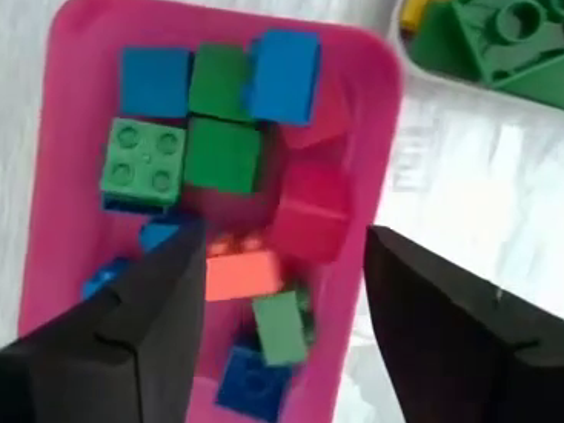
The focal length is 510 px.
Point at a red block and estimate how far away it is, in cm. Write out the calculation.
Position in the image: (309, 228)
Edges: (299, 258), (326, 164)
Size in the image = √((326 − 299)² + (258 − 164)²) = 98 px
True size ≈ 4.1 cm
Depth = focal length × true size ÷ size in the image = 510 × 4.1 ÷ 98 = 21.3 cm
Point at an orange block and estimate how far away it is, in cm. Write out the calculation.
Position in the image: (245, 276)
Edges: (242, 239), (245, 297)
Size in the image = √((245 − 242)² + (297 − 239)²) = 58 px
True size ≈ 2.5 cm
Depth = focal length × true size ÷ size in the image = 510 × 2.5 ÷ 58 = 22.0 cm
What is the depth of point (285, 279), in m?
0.217
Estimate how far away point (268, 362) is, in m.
0.219
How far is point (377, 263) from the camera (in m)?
0.101
